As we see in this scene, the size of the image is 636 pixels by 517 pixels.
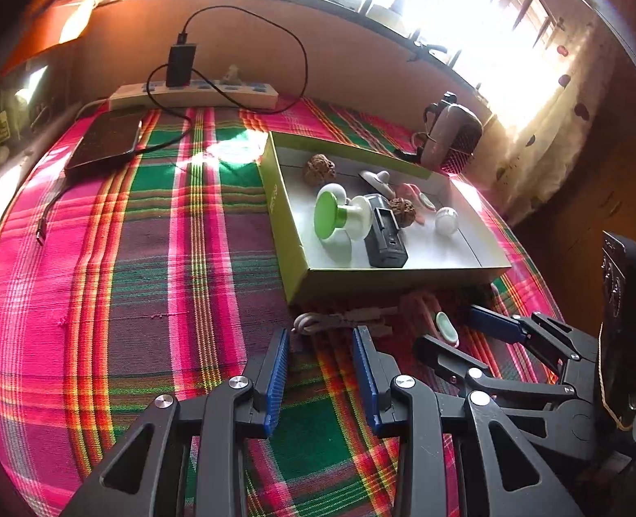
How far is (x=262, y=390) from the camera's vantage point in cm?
7.2

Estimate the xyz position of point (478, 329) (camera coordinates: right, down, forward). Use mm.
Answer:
(131, 56, 170)

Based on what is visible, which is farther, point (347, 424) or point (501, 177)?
point (501, 177)

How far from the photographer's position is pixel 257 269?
15.0 centimetres

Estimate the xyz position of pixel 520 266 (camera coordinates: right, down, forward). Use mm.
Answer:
(334, 9, 317)

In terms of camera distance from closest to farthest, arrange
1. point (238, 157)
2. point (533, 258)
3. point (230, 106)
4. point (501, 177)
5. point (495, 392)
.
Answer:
1. point (495, 392)
2. point (238, 157)
3. point (230, 106)
4. point (501, 177)
5. point (533, 258)

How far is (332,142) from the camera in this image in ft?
0.717

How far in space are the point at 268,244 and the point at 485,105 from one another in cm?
81.6

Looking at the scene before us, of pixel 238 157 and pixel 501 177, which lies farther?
pixel 501 177

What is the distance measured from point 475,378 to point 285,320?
0.105m

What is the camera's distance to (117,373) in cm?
8.3

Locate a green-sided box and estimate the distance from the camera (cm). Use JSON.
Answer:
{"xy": [279, 204], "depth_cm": 15.4}

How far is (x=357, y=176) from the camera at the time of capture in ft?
0.850

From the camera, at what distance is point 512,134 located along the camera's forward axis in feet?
1.785

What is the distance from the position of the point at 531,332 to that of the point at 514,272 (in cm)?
21.5

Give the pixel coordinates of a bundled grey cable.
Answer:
(340,319)

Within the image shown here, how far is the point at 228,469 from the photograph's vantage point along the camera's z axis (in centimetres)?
4.1

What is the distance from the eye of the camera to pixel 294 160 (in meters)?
0.224

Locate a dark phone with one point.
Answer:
(103, 141)

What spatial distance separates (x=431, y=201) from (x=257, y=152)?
22.0 cm
